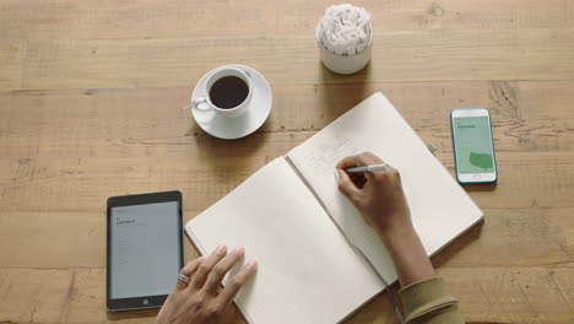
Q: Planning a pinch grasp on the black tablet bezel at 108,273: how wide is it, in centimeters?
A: 13 cm
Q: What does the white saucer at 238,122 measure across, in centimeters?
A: 14 cm
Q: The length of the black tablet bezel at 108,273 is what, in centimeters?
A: 20 cm
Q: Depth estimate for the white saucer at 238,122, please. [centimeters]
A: 124 cm
